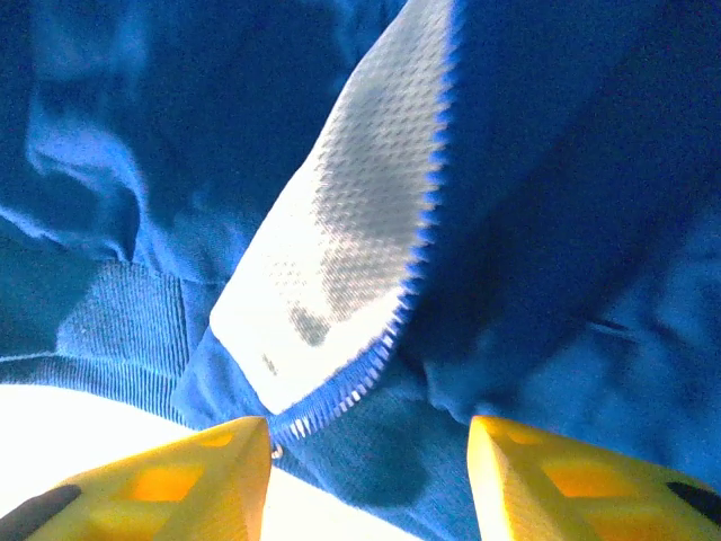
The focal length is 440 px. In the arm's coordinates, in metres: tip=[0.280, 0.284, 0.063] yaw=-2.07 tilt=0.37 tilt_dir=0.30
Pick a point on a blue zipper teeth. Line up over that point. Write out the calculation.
Blue zipper teeth: pixel (319, 416)
Going straight down, the gripper lands at: (396, 380)
Offset right in the image ≈ -0.020 m
Offset up in the image ≈ -0.011 m
Image right, in the arm's axes = (cos(yaw), sin(yaw)) = (cos(-2.07), sin(-2.07)) = (-0.479, -0.878)
Image up, in the arm's axes = (-sin(yaw), cos(yaw)) = (0.878, -0.479)
Move = offset right * image right + offset up * image up = -0.020 * (-0.479, -0.878) + (-0.011) * (0.878, -0.479) = (0.000, 0.023) m
Goal = tip + move = (0.280, 0.284) + (0.000, 0.023) = (0.280, 0.307) m
Distance to move = sqrt(0.000^2 + 0.023^2) = 0.023 m
Lined up before the move (within 0.02 m)? 0.023 >= 0.02, so no
